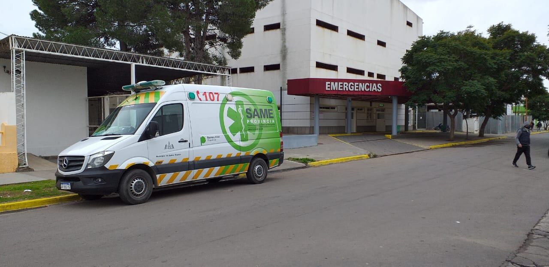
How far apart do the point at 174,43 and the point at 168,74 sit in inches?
83.7

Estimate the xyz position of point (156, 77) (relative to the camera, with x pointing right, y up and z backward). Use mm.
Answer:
(-6553, 3128, -21609)

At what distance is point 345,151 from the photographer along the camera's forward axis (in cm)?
2012

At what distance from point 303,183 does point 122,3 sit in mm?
13371

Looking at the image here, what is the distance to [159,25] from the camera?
18203 mm

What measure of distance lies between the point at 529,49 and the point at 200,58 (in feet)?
76.8

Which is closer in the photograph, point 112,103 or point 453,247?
point 453,247

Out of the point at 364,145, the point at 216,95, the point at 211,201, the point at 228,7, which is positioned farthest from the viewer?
the point at 364,145

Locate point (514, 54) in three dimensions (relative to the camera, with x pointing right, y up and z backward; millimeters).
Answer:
(17666, 5836, -28734)

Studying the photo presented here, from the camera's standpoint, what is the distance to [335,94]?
86.4 feet

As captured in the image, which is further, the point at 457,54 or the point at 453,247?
the point at 457,54

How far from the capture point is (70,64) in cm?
1683

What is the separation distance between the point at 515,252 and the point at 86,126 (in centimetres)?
1712

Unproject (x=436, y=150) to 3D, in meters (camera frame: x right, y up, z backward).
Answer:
(9.68, -0.98, -23.23)

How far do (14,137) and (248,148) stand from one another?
25.2ft

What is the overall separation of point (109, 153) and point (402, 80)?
27061 mm

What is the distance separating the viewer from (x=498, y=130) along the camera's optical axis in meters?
41.0

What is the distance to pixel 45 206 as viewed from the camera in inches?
335

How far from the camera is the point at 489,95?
26375 millimetres

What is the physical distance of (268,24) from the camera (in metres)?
30.2

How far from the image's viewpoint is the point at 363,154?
19.6 metres

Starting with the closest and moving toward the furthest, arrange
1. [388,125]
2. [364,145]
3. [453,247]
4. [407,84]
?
[453,247] → [364,145] → [407,84] → [388,125]
